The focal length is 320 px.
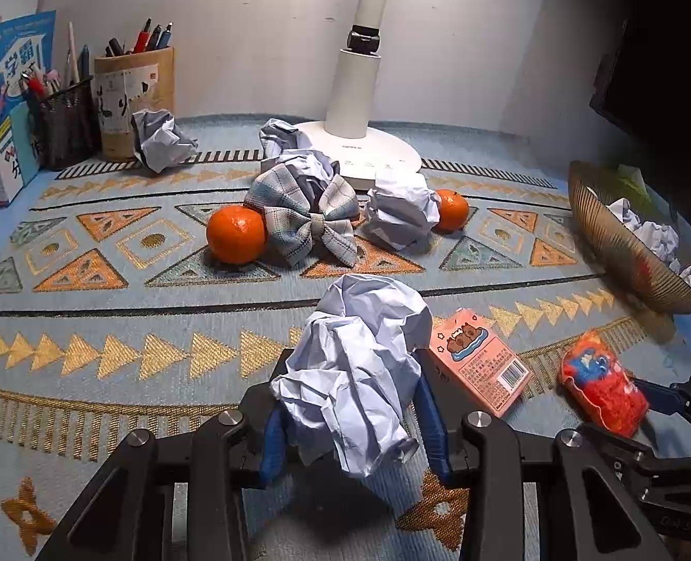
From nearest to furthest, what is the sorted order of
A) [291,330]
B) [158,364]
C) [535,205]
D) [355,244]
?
[158,364], [291,330], [355,244], [535,205]

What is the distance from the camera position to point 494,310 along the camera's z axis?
206 mm

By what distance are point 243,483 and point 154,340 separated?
116 millimetres

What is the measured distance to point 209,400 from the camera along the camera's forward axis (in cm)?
13.3

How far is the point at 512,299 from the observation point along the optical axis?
0.217 m

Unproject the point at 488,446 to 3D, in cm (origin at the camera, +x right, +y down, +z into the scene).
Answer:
(3.3, 3.9, 6.2)

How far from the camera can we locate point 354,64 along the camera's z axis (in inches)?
10.96

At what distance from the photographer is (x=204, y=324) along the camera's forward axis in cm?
16.2

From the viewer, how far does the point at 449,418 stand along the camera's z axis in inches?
2.98

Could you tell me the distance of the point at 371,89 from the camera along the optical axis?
30.6cm

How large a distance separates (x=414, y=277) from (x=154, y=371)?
0.562 ft

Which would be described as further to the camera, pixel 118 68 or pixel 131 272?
pixel 118 68

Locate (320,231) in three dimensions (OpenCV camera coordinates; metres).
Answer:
(-0.016, -0.031, 0.202)

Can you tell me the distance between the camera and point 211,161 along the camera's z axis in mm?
291

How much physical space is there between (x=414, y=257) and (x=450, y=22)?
0.351 meters

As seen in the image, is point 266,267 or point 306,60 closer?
point 266,267

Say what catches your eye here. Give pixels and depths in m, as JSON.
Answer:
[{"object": "pink carton", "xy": [482, 360], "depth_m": 0.149}, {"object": "crumpled white paper ball", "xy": [357, 360], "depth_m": 0.095}, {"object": "plaid bow", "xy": [305, 225], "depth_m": 0.197}]

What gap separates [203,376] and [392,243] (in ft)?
0.513
